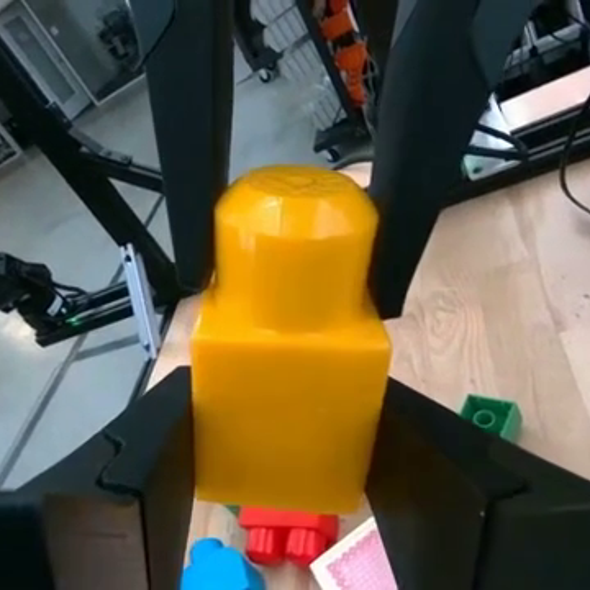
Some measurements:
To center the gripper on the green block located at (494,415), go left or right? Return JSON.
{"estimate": "right"}
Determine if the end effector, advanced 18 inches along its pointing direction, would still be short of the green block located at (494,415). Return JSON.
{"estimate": false}
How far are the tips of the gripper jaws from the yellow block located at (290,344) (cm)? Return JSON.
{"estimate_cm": 2.7}
